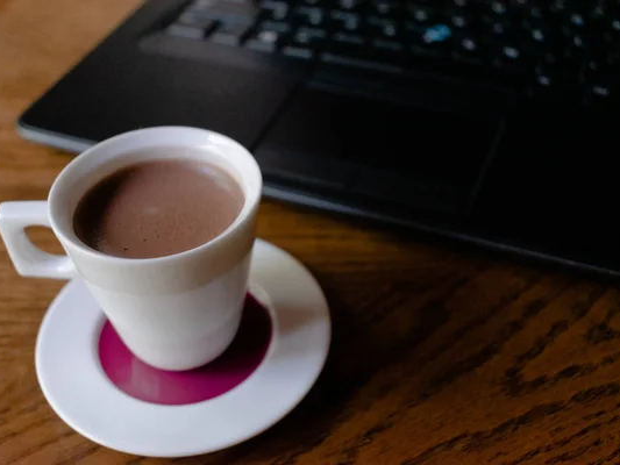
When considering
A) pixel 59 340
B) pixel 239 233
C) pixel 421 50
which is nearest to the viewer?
pixel 239 233

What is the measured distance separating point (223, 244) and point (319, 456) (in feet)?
0.38

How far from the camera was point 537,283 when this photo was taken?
1.38ft

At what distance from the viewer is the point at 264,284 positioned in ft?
1.34

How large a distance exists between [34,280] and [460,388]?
0.26 metres

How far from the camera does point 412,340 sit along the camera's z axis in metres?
0.39

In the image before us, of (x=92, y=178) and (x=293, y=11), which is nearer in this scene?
(x=92, y=178)

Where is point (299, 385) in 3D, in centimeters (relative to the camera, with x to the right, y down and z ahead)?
(-1, 8, 35)

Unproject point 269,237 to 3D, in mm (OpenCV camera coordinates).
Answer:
(-26, 3, 452)

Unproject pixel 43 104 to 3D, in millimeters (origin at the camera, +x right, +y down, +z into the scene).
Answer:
(-199, -96, 518)

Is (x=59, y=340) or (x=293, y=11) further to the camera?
(x=293, y=11)

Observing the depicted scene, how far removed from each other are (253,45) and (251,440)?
1.11 feet

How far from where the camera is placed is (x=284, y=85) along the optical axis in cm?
53

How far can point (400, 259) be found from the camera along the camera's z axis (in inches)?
17.2

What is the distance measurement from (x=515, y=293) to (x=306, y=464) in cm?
17

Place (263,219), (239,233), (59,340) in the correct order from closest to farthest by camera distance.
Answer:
(239,233) → (59,340) → (263,219)

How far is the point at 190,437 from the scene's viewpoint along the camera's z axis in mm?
325

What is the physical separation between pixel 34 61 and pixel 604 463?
56 centimetres

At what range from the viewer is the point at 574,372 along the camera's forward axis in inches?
14.6

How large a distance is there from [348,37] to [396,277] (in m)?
0.23

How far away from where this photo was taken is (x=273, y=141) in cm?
48

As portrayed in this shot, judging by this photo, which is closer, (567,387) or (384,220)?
(567,387)

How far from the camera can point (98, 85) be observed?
1.76ft
